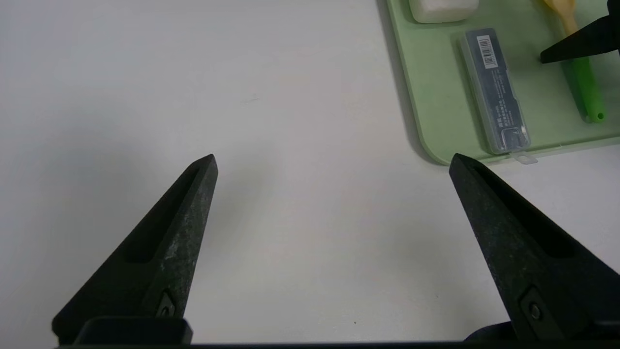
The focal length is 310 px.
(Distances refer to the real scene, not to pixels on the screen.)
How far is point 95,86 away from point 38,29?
0.079m

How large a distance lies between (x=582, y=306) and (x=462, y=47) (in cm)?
30.7

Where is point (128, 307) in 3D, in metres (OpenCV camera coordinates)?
(-0.037, 0.028, 0.064)

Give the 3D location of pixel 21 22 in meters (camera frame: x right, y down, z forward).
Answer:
(-0.269, -0.141, 0.293)

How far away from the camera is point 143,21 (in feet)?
0.988

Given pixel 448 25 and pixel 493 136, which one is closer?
pixel 493 136

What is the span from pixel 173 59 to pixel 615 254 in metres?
0.459

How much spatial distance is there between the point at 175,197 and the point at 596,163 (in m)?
0.391

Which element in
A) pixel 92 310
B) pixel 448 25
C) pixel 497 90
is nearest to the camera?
pixel 92 310

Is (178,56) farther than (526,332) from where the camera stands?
Yes

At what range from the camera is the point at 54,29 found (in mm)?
294

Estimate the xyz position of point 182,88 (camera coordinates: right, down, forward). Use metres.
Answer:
(-0.117, -0.079, 0.292)

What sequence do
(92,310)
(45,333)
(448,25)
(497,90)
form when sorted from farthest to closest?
(448,25) > (497,90) > (45,333) > (92,310)

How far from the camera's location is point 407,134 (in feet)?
0.985

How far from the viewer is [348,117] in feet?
0.980

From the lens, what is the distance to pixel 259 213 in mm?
278

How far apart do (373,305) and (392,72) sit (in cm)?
21.9

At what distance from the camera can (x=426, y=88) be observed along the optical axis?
307mm

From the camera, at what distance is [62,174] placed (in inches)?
10.70

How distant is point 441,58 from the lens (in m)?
0.314

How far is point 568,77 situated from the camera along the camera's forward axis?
32.0 centimetres

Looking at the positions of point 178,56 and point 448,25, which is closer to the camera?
point 178,56

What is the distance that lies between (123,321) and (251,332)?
228 mm
